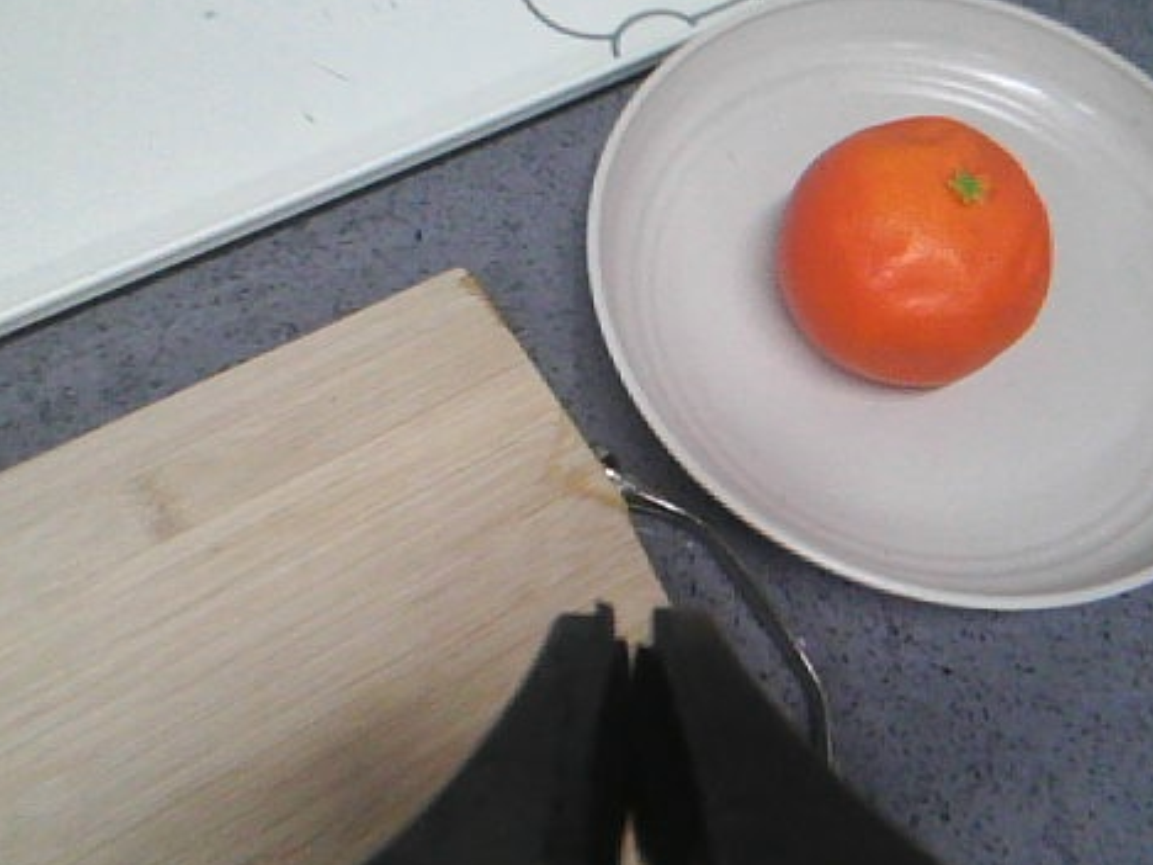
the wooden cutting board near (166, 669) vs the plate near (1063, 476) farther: the plate
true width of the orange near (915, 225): 7 cm
